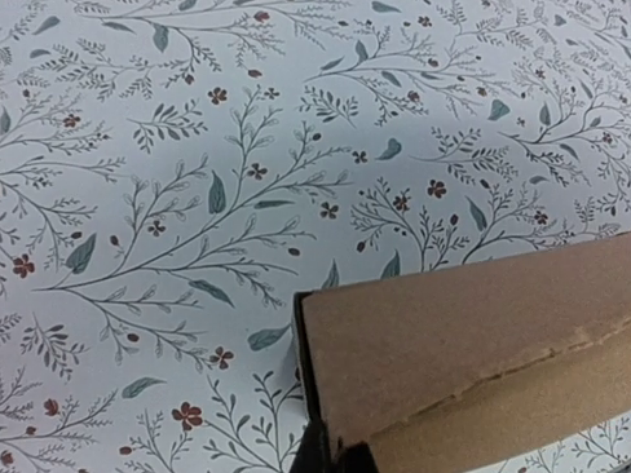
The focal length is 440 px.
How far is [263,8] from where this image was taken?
0.39 metres

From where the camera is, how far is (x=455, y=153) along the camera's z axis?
0.37 meters

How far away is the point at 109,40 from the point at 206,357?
0.30 m

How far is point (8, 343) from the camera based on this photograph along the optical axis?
0.855 feet

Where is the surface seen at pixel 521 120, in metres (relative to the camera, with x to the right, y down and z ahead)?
(0.204, -0.113, 0.393)

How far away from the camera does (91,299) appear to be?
282 millimetres

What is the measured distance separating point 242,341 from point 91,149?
0.633 ft

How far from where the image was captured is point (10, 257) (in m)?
0.28

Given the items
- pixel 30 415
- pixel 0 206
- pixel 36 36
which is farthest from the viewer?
pixel 36 36

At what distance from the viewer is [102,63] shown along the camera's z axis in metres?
0.34

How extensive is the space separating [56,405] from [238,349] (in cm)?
13.7

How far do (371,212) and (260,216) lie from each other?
85 mm

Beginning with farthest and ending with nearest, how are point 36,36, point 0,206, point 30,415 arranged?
point 36,36 > point 0,206 > point 30,415

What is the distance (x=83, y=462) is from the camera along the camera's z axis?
0.802ft

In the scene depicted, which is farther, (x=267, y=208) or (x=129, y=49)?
(x=129, y=49)

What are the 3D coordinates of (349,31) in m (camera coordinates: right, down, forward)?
(0.032, -0.199, 0.396)

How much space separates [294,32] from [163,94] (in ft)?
0.45

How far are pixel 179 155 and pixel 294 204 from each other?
9.8cm

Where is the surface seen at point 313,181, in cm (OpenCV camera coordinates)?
(-0.2, -4.2, 33.7)

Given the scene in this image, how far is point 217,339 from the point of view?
0.945ft

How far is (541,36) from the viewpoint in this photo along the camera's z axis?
1.469 ft

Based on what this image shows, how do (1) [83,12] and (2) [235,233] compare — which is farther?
(1) [83,12]
